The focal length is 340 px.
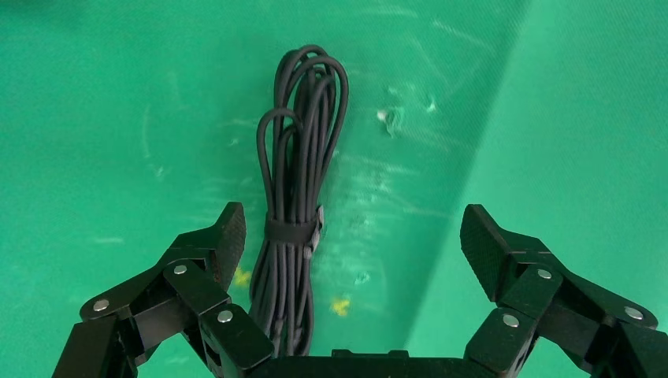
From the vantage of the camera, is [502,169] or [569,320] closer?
[569,320]

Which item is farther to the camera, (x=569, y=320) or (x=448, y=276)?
(x=448, y=276)

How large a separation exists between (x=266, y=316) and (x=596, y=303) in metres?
0.146

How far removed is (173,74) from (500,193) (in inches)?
7.45

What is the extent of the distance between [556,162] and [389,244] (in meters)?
0.101

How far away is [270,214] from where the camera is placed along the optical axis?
17.8 cm

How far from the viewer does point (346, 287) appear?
203 millimetres

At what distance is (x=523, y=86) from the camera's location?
179mm

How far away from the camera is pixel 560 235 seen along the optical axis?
0.193 m

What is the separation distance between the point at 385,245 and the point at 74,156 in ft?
0.609

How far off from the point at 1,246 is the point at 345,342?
218 mm

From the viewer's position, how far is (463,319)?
0.205 meters

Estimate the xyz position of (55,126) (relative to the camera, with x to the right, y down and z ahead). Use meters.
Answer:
(-0.158, -0.038, 0.192)

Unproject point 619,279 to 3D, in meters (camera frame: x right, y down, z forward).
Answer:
(0.165, 0.051, 0.197)

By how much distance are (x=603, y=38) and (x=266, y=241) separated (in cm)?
20.2

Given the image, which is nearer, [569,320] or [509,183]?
[569,320]

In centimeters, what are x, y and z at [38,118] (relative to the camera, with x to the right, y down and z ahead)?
(-16.7, -4.2, 19.2)

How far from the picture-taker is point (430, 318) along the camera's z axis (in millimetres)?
205

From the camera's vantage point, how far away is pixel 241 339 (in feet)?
0.261

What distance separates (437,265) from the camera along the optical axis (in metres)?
0.199

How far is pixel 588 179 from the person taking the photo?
18.7 cm
